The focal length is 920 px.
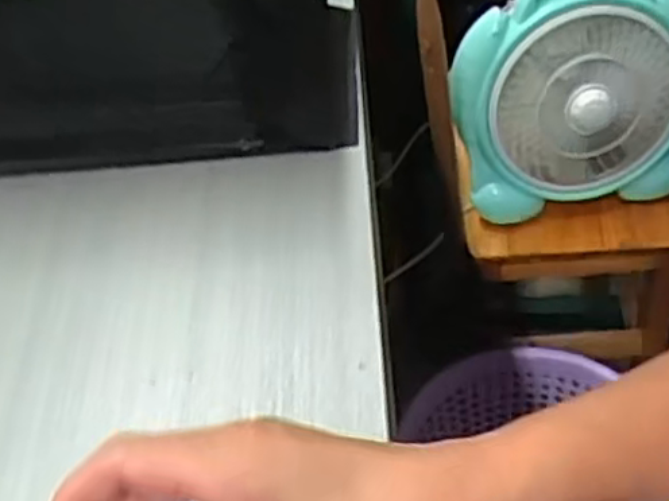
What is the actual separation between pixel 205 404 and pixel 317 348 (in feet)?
0.195

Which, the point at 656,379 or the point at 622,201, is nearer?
the point at 656,379

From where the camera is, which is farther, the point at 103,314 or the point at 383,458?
the point at 103,314

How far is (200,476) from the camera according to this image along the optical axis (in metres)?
0.305

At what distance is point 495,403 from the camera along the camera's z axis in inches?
39.10

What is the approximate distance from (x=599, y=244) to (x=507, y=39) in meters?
0.225

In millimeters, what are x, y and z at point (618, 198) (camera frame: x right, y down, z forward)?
(280, -51, 888)

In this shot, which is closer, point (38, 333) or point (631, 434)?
point (631, 434)

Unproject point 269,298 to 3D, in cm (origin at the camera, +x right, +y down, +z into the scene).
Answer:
(-3.3, 2.5, 47.3)

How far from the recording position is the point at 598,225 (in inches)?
34.78

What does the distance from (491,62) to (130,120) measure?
0.390 metres

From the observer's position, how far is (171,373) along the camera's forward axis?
1.474 ft

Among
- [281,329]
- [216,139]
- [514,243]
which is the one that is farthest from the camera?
[514,243]

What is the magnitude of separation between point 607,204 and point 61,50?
571mm

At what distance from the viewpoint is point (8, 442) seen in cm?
44.3

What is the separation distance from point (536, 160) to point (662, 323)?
0.786 feet

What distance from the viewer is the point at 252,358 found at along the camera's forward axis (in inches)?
18.01

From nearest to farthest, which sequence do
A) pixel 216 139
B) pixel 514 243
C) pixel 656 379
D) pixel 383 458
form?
pixel 383 458 < pixel 656 379 < pixel 216 139 < pixel 514 243

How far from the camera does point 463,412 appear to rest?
100.0 cm

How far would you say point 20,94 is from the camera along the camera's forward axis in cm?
51.6

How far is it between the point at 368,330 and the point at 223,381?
75 millimetres

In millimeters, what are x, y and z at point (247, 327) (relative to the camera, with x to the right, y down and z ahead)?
(-43, 39, 467)

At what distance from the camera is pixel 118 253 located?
50.5cm
